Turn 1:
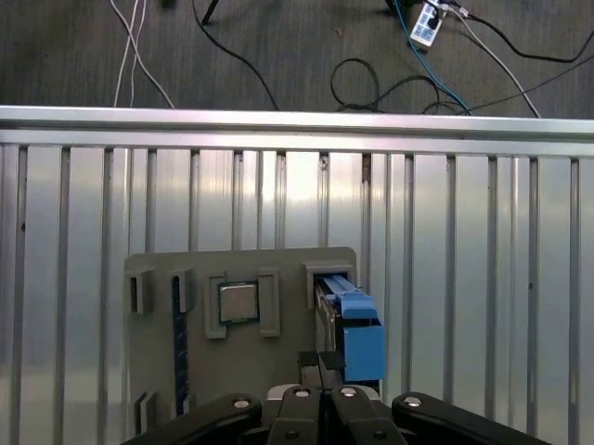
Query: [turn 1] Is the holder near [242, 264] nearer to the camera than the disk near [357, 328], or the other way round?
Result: The disk
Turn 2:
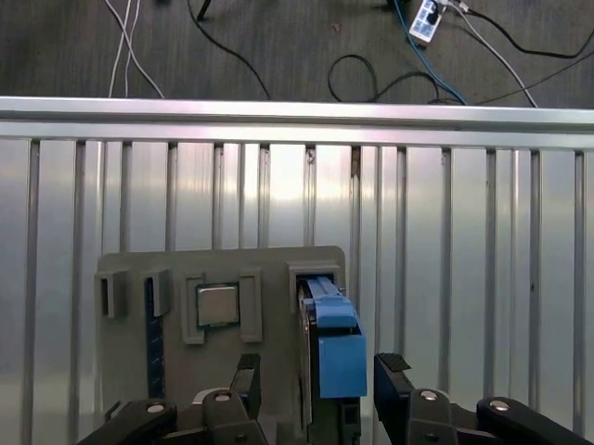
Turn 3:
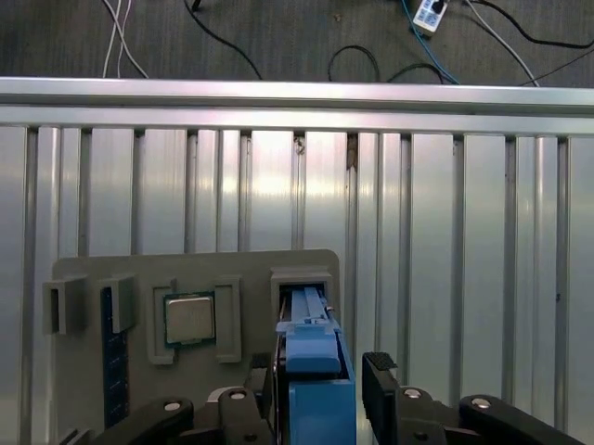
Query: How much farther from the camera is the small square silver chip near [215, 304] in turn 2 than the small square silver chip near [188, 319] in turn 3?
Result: 4.4 cm
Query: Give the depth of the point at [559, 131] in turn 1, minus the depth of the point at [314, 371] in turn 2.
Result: 18.4 cm
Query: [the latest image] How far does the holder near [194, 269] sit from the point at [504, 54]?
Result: ~126.5 cm
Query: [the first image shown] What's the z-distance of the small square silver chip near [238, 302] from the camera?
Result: ~32.1 cm
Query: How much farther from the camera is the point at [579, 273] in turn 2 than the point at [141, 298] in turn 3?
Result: 6.4 cm
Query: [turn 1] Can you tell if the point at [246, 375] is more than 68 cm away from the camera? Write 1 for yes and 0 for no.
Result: 0
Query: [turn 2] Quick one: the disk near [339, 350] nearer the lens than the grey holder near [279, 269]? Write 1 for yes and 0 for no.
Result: 1
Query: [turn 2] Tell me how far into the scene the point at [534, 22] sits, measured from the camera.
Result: ~119.5 cm
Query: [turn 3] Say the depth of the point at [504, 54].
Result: ~113.1 cm
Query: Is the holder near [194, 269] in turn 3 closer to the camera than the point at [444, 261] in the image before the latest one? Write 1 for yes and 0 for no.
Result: 1
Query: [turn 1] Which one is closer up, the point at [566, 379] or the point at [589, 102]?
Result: The point at [566, 379]
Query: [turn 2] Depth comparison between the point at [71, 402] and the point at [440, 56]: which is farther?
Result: The point at [440, 56]
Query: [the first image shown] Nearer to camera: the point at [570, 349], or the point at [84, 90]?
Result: The point at [570, 349]
